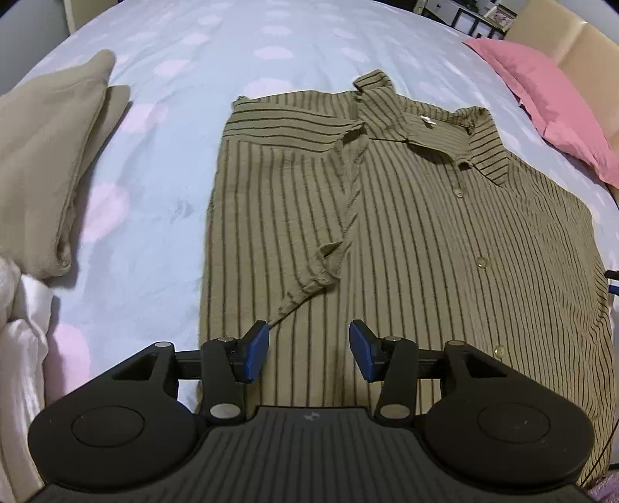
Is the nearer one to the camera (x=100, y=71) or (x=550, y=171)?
(x=100, y=71)

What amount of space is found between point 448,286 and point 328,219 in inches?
4.99

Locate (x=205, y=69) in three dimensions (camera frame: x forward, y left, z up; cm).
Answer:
(34.0, 15.8, 28.2)

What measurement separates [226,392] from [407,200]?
0.265m

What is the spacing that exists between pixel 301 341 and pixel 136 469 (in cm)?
16.3

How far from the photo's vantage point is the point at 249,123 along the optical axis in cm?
27.5

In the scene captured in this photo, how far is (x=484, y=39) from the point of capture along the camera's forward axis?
2.355ft

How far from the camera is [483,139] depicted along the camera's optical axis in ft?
1.166

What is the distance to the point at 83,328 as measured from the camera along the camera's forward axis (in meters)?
0.169

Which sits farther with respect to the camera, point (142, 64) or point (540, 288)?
point (142, 64)

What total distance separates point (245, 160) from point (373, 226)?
0.442ft

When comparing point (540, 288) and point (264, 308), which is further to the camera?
point (540, 288)

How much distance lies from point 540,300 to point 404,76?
1.469ft

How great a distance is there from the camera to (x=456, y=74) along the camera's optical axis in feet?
1.792

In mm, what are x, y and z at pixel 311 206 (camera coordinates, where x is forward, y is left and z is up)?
(249, 0, 46)

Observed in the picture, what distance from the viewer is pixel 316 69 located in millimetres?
387

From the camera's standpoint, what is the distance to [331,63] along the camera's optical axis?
407 mm

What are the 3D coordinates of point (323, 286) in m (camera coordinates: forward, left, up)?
(0.215, -0.009, -0.020)

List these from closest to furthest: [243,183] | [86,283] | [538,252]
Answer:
1. [86,283]
2. [243,183]
3. [538,252]

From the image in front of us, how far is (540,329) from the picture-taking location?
255 millimetres

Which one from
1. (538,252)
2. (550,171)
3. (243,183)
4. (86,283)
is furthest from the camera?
(550,171)

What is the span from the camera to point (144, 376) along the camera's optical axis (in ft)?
0.232

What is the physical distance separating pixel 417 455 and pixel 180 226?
232mm
